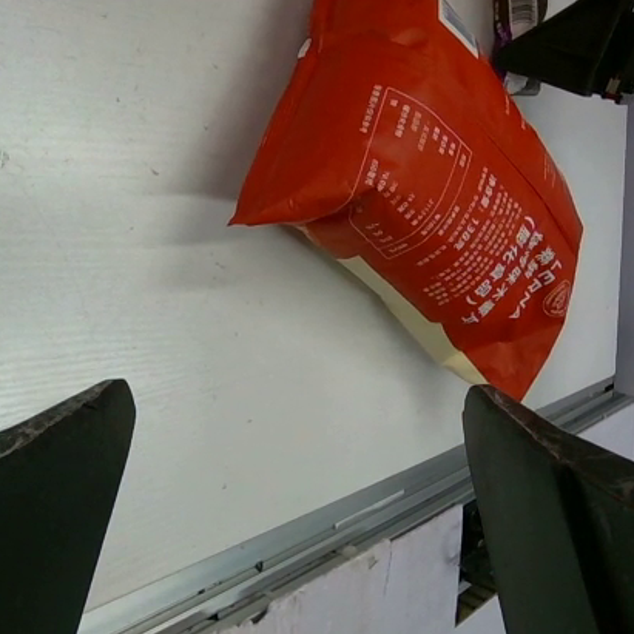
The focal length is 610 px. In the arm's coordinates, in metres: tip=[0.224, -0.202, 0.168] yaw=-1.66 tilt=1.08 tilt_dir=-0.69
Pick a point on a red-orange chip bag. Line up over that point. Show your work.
Red-orange chip bag: at (398, 153)
Spot straight below the gripper: (48, 349)
Gap right in the picture ~ 0.118 m
Gap up in the picture ~ 0.086 m
Picture right, in the arm's axes = (cos(yaw), sin(yaw)) = (cos(-1.66), sin(-1.66)) = (-0.089, -0.996)
Picture up, in the arm's axes = (-sin(yaw), cos(yaw)) = (0.996, -0.089)
Move = gap right * picture right + gap up * picture up = 0.118 * (-0.089, -0.996) + 0.086 * (0.996, -0.089) = (0.075, -0.125) m
New position = tip + move = (0.224, -0.202) + (0.075, -0.125) = (0.299, -0.327) m
Distance to move = sqrt(0.075**2 + (-0.125)**2) = 0.146 m
Lined up before moving (within 0.02 m)? 0.146 >= 0.02, so no
